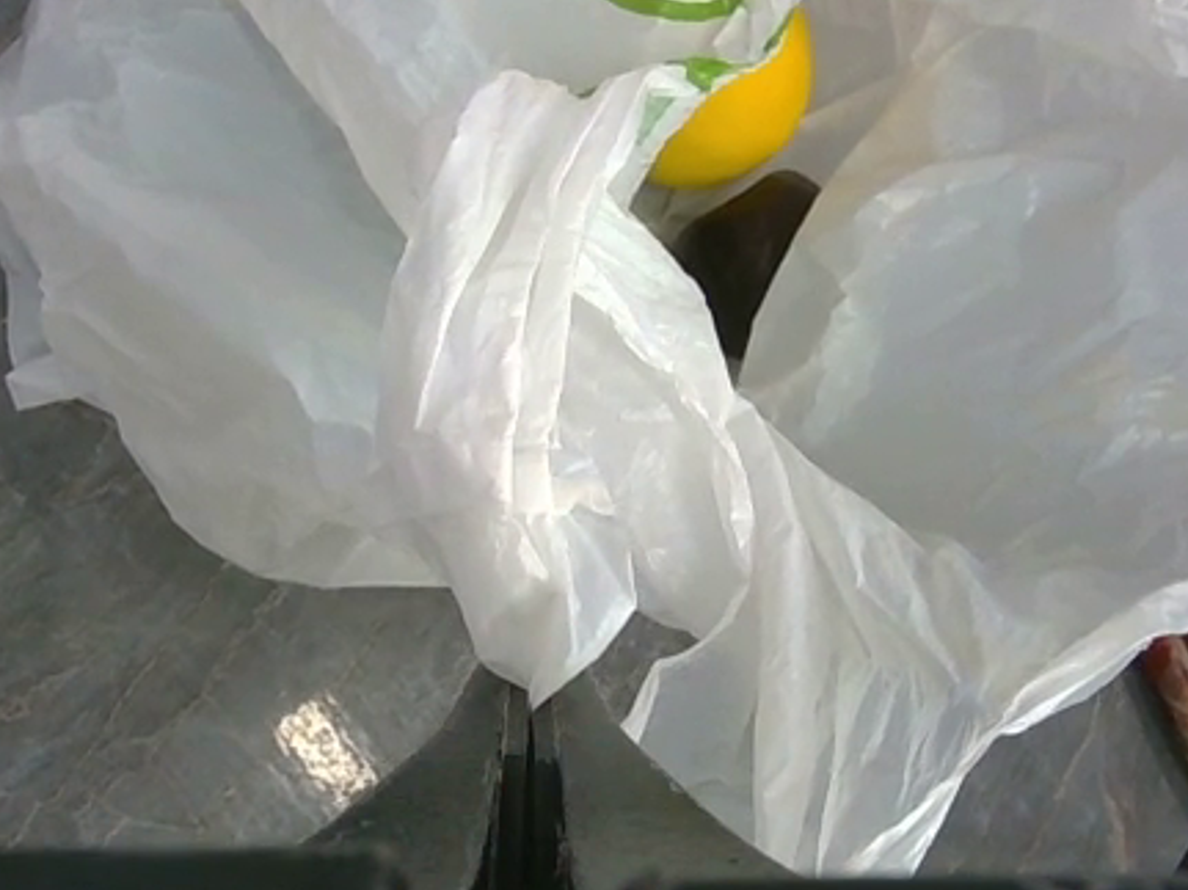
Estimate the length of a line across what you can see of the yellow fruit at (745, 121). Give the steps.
True size ≈ 5.8 cm
Endpoints: (680, 187), (809, 58)
Apparent size = √((809 - 680)² + (187 - 58)²) = 182 px
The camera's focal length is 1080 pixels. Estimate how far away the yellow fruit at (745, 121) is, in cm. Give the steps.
Depth = focal length · true size / apparent size = 1080 · 5.8 / 182 = 34.4 cm
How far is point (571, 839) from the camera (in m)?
0.08
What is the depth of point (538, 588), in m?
0.12
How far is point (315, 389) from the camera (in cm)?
23.7
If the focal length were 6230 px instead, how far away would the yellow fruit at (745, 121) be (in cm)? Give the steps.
Depth = focal length · true size / apparent size = 6230 · 5.8 / 182 = 198.5 cm
